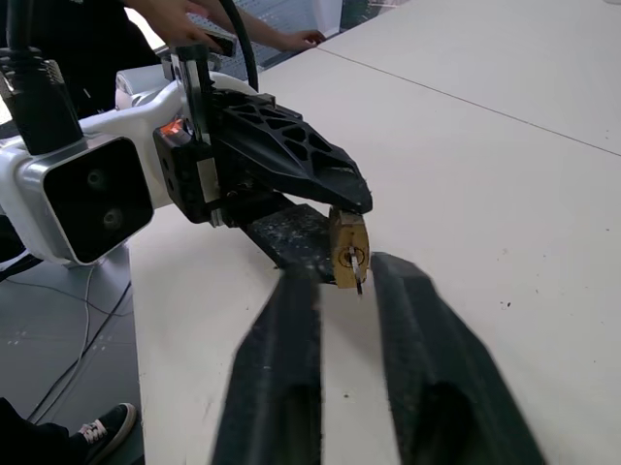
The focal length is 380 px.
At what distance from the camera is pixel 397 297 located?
76mm

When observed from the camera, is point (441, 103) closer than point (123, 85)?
No

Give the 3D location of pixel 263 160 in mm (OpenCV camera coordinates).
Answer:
(-14, -24, 130)

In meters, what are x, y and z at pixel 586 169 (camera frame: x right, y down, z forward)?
(0.199, -0.045, 0.267)

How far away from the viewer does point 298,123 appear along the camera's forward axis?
0.139 meters

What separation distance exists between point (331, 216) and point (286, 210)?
43mm

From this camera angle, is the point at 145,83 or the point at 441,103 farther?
the point at 441,103

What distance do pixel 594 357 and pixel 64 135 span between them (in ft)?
0.789

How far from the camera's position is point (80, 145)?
0.127 metres

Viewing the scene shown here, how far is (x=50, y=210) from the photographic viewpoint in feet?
0.391

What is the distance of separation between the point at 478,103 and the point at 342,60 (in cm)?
26.7

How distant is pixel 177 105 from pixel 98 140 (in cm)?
3.6

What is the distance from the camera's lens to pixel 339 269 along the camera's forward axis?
4.71 inches

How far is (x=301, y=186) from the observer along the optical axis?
0.123 metres

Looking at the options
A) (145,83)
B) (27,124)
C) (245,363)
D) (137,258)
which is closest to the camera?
(245,363)

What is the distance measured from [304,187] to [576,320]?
0.553 ft

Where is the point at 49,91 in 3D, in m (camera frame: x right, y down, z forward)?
(-0.078, -0.043, 0.115)

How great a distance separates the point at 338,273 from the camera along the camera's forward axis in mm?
120

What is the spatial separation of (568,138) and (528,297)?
16.2 centimetres

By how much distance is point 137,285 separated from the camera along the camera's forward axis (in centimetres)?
32.2

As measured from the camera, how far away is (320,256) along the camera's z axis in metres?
0.135

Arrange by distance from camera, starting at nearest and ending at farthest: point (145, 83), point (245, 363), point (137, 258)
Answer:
point (245, 363) → point (145, 83) → point (137, 258)

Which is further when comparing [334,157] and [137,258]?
[137,258]
